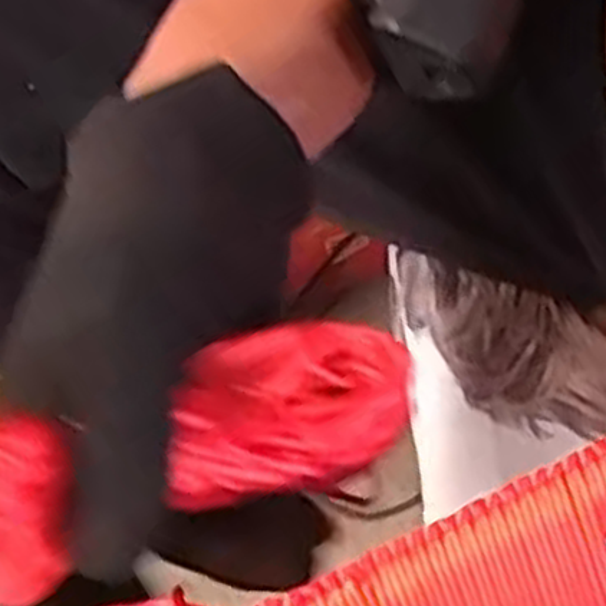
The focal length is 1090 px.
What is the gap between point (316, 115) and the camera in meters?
0.33

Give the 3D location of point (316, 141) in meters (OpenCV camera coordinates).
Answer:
(0.005, -0.049, 0.339)

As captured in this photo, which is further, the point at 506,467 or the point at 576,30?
the point at 506,467

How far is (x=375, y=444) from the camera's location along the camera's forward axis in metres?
0.29

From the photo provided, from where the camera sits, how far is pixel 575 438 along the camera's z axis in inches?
16.63

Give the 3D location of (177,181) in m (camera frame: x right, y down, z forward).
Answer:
(-0.031, -0.030, 0.280)

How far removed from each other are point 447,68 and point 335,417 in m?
0.10

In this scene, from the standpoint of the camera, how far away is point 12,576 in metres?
0.26

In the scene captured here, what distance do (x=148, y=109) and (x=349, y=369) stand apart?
0.09m

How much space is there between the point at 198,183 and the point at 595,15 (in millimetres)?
180

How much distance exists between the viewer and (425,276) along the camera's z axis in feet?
1.57

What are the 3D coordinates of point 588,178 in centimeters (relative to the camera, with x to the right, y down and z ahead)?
(10.7, -4.6, 40.4)

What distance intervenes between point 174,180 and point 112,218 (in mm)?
18

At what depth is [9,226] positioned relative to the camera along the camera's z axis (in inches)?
20.70

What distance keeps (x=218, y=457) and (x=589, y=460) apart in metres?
0.09

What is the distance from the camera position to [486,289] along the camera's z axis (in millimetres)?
464

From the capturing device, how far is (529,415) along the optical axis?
0.43 meters

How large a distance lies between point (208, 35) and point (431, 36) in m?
0.06

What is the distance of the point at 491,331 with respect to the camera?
45.5cm
